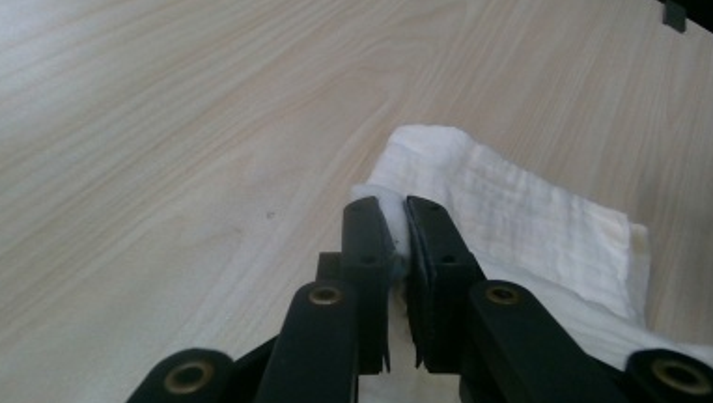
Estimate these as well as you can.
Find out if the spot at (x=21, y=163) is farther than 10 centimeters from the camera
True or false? True
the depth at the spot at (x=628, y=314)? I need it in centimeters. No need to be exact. 19
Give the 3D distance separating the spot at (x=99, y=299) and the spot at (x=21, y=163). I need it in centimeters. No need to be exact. 7
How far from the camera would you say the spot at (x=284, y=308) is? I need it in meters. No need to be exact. 0.16
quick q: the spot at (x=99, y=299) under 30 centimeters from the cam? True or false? True
